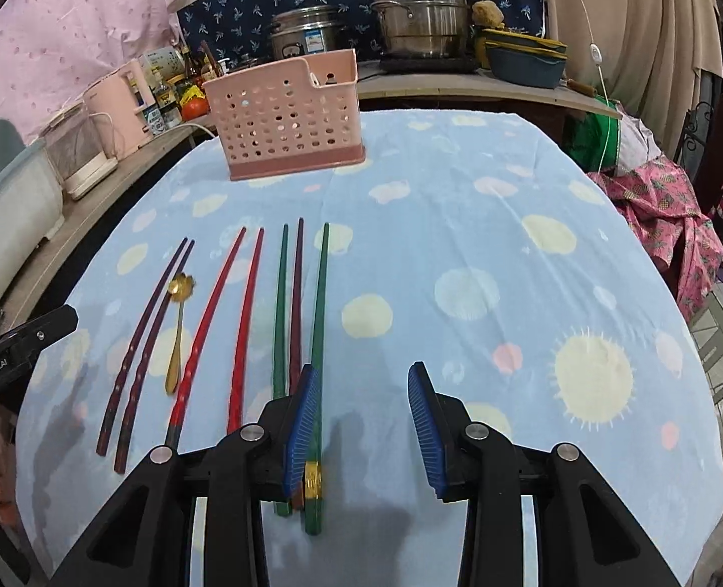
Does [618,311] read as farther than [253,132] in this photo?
No

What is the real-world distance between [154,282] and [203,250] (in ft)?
0.20

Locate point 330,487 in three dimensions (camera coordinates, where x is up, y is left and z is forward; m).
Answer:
(-0.099, 0.016, 0.135)

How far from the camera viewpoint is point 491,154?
0.34 m

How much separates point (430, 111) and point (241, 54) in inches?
40.32

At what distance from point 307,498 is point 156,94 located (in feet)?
3.95

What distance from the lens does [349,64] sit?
30.8 centimetres

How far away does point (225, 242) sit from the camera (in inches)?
11.10

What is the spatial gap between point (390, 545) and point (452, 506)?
0.04m

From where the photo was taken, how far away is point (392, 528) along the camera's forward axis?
118 mm

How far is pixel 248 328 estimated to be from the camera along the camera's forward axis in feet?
0.68

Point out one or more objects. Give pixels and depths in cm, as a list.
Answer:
- gold spoon [178,331]: 21.6 cm
- desk [461,261]: 22.4 cm
- pink holder [291,123]: 31.9 cm

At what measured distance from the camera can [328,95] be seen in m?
0.30

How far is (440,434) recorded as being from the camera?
7.7cm

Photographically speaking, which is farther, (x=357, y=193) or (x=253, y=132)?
(x=253, y=132)

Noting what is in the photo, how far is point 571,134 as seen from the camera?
2.184 ft

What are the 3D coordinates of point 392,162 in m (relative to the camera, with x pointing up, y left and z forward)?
(0.155, -0.036, 0.345)

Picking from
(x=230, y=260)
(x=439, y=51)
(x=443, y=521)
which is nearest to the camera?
(x=443, y=521)
